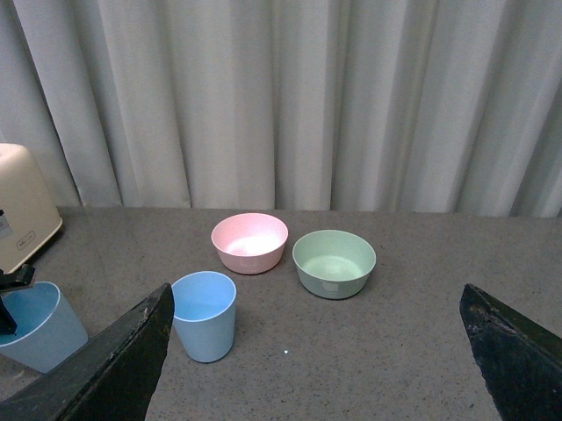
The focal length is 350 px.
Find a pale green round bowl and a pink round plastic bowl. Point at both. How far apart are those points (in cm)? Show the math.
Pale green round bowl: pixel (335, 260), depth ≈ 55.4 cm
Pink round plastic bowl: pixel (248, 240), depth ≈ 60.2 cm
Offset across the image ≈ 14.3 cm
Depth offset = 60.2 − 55.4 = 4.8 cm
Straight-line distance = √(offset across the image² + depth offset²) = √(14.3² + 4.8²) = 15.1 cm
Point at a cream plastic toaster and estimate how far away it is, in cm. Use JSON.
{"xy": [30, 218], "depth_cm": 55.0}
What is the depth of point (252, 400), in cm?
36.4
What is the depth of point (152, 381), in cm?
8.7
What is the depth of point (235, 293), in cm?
38.4
